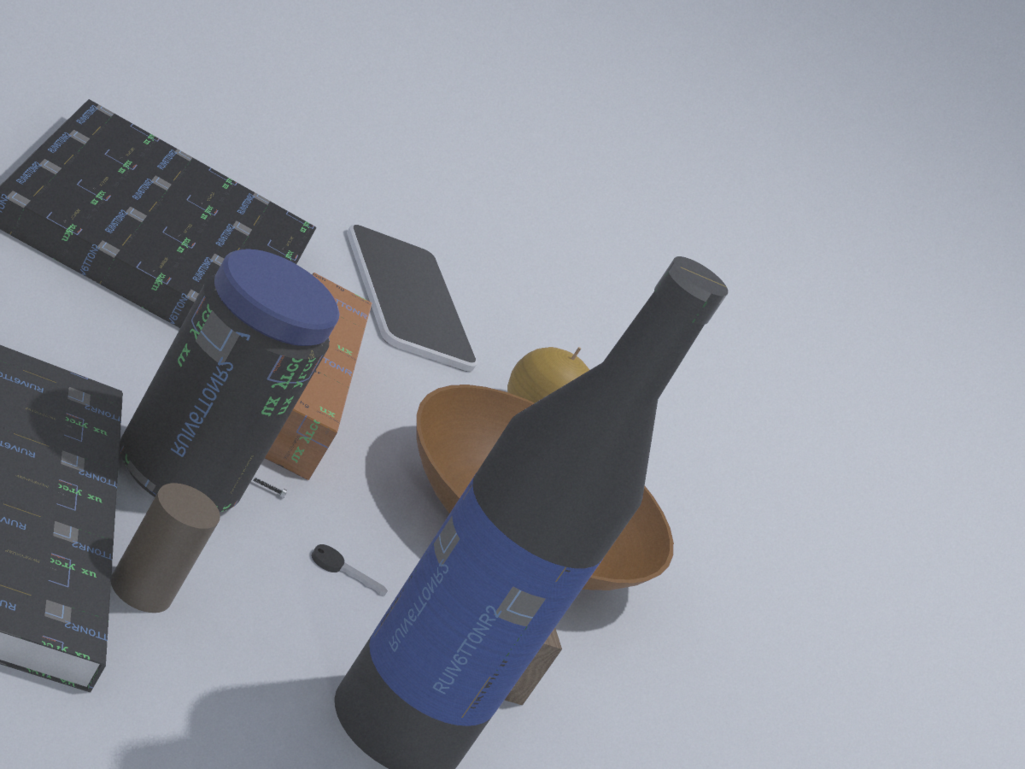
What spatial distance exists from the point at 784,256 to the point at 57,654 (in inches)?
48.84

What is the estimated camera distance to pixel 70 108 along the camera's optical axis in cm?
141.9

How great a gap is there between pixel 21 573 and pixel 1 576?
0.012 meters

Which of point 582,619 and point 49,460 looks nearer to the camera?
point 49,460

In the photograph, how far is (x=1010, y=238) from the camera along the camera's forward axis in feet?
8.464

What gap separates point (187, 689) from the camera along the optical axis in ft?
3.141

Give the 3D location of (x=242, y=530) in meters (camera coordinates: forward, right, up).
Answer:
(1.094, -0.153, -0.082)

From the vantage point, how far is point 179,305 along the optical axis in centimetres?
123.4

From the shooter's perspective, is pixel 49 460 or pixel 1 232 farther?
pixel 1 232

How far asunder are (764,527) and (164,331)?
491mm

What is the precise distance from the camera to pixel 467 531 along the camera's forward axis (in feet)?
3.090

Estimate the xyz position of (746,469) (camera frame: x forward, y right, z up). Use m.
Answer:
(1.524, 0.184, -0.067)

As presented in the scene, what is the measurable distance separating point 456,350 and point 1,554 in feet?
1.721

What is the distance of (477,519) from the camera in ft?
3.075

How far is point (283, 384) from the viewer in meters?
1.041

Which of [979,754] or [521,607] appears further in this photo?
[979,754]

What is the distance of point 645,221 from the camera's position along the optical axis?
1.875 meters
